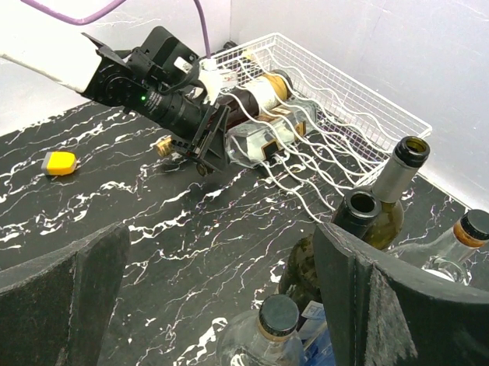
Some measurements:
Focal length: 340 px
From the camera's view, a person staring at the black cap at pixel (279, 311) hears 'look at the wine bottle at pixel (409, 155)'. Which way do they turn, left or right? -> right
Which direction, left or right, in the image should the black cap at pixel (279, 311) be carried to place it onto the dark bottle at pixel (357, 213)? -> right
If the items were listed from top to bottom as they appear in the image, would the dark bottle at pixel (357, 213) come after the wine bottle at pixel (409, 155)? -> yes
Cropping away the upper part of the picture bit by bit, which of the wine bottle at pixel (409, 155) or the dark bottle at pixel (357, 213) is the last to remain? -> the dark bottle
